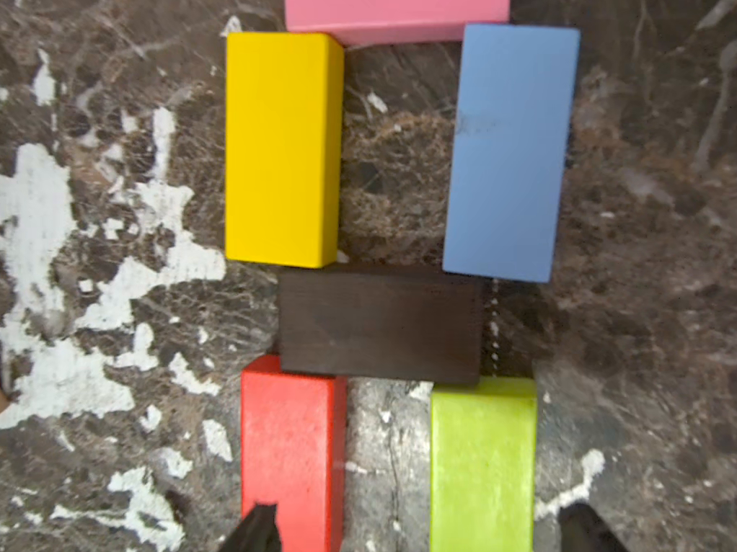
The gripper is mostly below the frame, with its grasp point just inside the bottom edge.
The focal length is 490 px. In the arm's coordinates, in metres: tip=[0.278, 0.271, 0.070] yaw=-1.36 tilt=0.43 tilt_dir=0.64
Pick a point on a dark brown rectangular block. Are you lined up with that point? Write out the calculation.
Dark brown rectangular block: pixel (366, 320)
Where the gripper would land: (448, 435)
Offset right in the image: about -0.024 m
Offset up in the image: about 0.030 m
Image right, in the arm's axes = (cos(yaw), sin(yaw)) = (cos(-1.36), sin(-1.36)) = (0.209, -0.978)
Image up, in the arm's axes = (-sin(yaw), cos(yaw)) = (0.978, 0.209)
Move = offset right * image right + offset up * image up = -0.024 * (0.209, -0.978) + 0.030 * (0.978, 0.209) = (0.024, 0.030) m
Goal = tip + move = (0.278, 0.271) + (0.024, 0.030) = (0.302, 0.301) m
Distance to move = sqrt(0.024^2 + 0.030^2) = 0.038 m
Lined up (within 0.02 m)? 0.038 >= 0.02, so no
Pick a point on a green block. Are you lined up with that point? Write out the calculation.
Green block: pixel (487, 416)
Where the gripper would land: (448, 435)
Offset right in the image: about 0.010 m
Offset up in the image: about 0.006 m
Image right, in the arm's axes = (cos(yaw), sin(yaw)) = (cos(-1.36), sin(-1.36)) = (0.209, -0.978)
Image up, in the arm's axes = (-sin(yaw), cos(yaw)) = (0.978, 0.209)
Move = offset right * image right + offset up * image up = 0.010 * (0.209, -0.978) + 0.006 * (0.978, 0.209) = (0.008, -0.009) m
Goal = tip + move = (0.278, 0.271) + (0.008, -0.009) = (0.286, 0.262) m
Distance to move = sqrt(0.008^2 + (-0.009)^2) = 0.012 m
Lined up (within 0.02 m)? 0.012 < 0.02, so yes
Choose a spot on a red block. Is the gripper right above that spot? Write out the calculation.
Red block: pixel (289, 407)
Where the gripper would land: (448, 435)
Offset right in the image: about -0.048 m
Offset up in the image: about 0.004 m
Image right, in the arm's axes = (cos(yaw), sin(yaw)) = (cos(-1.36), sin(-1.36)) = (0.209, -0.978)
Image up, in the arm's axes = (-sin(yaw), cos(yaw)) = (0.978, 0.209)
Move = offset right * image right + offset up * image up = -0.048 * (0.209, -0.978) + 0.004 * (0.978, 0.209) = (-0.006, 0.048) m
Goal = tip + move = (0.278, 0.271) + (-0.006, 0.048) = (0.272, 0.319) m
Distance to move = sqrt((-0.006)^2 + 0.048^2) = 0.048 m
Lined up (within 0.02 m)? 0.048 >= 0.02, so no
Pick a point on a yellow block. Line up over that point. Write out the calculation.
Yellow block: pixel (285, 70)
Where the gripper would land: (448, 435)
Offset right in the image: about -0.046 m
Offset up in the image: about 0.095 m
Image right, in the arm's axes = (cos(yaw), sin(yaw)) = (cos(-1.36), sin(-1.36)) = (0.209, -0.978)
Image up, in the arm's axes = (-sin(yaw), cos(yaw)) = (0.978, 0.209)
Move = offset right * image right + offset up * image up = -0.046 * (0.209, -0.978) + 0.095 * (0.978, 0.209) = (0.083, 0.065) m
Goal = tip + move = (0.278, 0.271) + (0.083, 0.065) = (0.361, 0.336) m
Distance to move = sqrt(0.083^2 + 0.065^2) = 0.105 m
Lined up before the move (within 0.02 m)? 0.105 >= 0.02, so no
